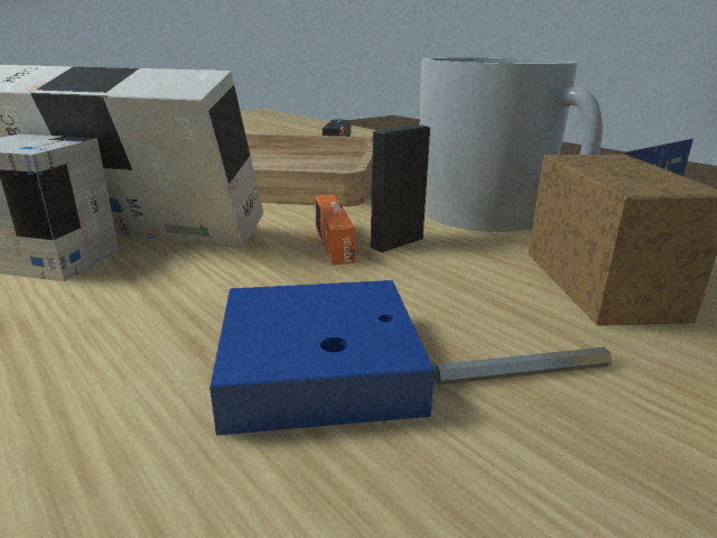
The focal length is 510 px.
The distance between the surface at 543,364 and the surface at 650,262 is 66 mm.
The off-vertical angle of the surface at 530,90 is 1°.
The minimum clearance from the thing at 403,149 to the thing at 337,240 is 13 mm.
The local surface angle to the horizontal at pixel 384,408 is 90°.
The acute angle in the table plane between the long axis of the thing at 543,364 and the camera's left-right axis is 11°.
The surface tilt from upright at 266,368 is 90°.
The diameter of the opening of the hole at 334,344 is 9 mm.
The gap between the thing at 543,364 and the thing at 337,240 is 102 mm.
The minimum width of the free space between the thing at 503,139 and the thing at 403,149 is 25 mm.
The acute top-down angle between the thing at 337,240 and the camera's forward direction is 12°.
